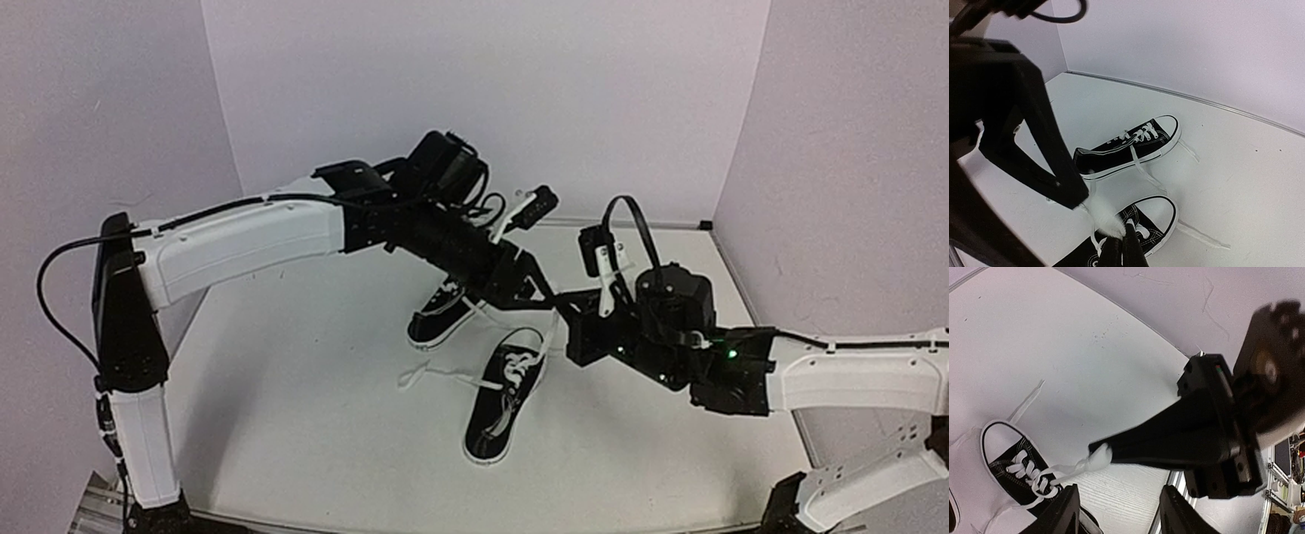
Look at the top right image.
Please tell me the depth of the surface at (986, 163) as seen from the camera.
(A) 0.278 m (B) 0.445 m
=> (B)
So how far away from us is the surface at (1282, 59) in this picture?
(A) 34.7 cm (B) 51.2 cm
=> (A)
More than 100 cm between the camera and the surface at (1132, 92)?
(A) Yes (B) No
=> (B)
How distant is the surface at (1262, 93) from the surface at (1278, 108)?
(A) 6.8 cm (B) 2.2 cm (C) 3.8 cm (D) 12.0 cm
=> (A)
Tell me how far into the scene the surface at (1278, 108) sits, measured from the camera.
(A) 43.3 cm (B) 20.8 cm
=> (A)
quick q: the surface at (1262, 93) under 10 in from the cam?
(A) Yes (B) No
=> (B)
